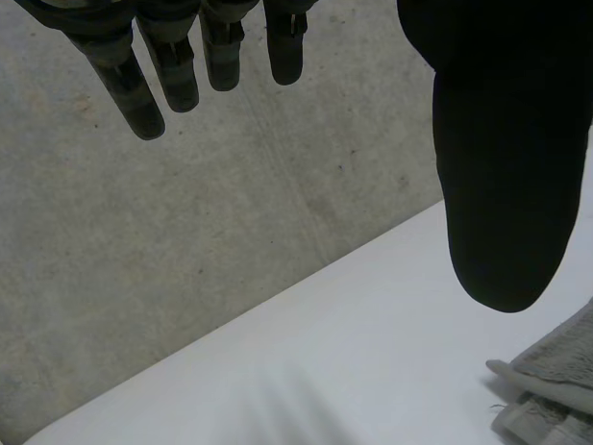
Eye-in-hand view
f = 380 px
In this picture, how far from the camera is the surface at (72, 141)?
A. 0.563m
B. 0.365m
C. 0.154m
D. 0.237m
A.
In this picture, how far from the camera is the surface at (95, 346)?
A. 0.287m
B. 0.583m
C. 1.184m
B.
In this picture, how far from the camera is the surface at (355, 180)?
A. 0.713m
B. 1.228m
A.
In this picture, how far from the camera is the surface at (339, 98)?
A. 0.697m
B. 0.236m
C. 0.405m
A.
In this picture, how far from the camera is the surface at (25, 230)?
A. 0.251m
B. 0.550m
B.
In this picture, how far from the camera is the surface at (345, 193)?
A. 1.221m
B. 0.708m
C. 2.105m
B.
